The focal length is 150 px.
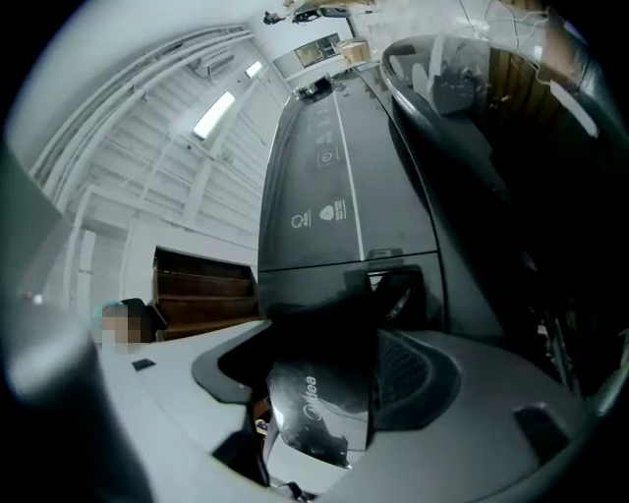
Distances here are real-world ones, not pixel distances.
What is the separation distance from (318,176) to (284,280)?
8.4cm

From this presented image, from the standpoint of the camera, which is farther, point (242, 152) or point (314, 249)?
point (242, 152)

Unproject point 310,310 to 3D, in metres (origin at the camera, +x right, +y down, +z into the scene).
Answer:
(-0.005, 0.040, 0.095)

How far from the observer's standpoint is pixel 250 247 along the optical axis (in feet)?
6.49

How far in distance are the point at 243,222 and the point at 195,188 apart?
2.980 feet

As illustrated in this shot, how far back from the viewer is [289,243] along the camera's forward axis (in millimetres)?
107

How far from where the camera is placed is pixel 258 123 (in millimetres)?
2594

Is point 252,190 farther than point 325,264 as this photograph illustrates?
Yes

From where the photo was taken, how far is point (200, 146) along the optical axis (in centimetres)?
129.7

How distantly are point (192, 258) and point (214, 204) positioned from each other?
817 mm

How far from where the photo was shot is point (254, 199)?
245.7 cm

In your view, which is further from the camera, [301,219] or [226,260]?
[226,260]

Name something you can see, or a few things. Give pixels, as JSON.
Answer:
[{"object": "detergent drawer", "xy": [319, 414]}]

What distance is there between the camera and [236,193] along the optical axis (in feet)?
6.92

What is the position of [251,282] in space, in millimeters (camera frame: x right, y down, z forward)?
(-926, 445, 1933)

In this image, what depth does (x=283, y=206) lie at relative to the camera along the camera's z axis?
0.11m

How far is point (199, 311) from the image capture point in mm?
1095

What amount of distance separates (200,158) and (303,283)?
2.48 meters
